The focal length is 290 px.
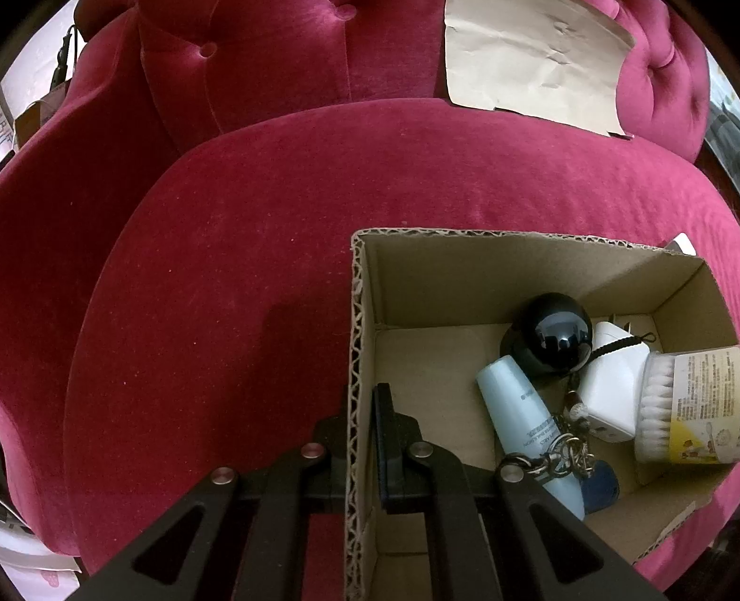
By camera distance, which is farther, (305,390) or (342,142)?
(342,142)

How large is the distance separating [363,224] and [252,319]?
9.1 centimetres

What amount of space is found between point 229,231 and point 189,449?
153 millimetres

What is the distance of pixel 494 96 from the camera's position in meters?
0.267

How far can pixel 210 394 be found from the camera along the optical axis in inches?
5.29

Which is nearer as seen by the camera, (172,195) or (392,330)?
(392,330)

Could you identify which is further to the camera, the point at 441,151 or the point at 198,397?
the point at 441,151

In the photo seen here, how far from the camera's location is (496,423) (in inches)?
4.31

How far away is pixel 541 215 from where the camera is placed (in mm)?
181

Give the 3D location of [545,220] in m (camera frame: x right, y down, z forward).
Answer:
(0.126, -0.059, 0.178)

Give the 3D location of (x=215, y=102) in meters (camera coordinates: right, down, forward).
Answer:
(-0.206, -0.275, 0.290)

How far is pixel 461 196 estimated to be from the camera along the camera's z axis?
19.3 centimetres

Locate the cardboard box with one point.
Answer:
(365, 370)

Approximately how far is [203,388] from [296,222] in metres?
0.122

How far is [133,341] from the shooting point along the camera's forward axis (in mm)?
156

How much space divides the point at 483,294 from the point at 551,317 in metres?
0.033

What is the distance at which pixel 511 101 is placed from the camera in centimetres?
26.7

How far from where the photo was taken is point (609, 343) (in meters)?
0.108
